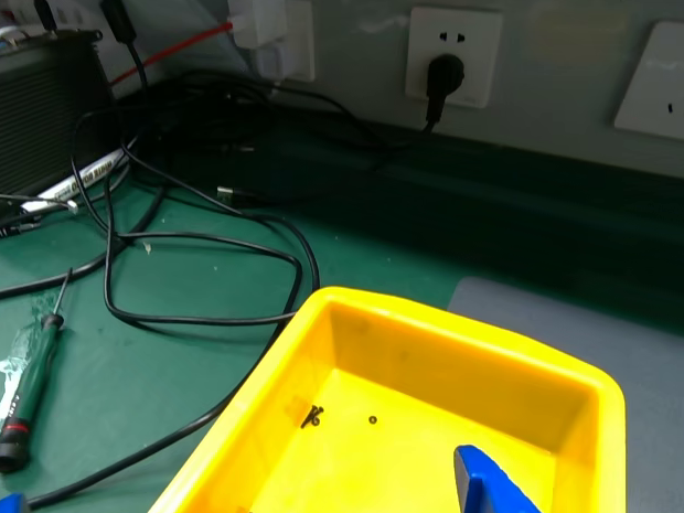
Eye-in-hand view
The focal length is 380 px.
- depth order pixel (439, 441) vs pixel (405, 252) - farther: pixel (405, 252)
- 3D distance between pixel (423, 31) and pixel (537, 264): 10.5 in
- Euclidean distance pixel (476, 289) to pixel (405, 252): 2.7 in
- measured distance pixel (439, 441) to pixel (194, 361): 6.7 in
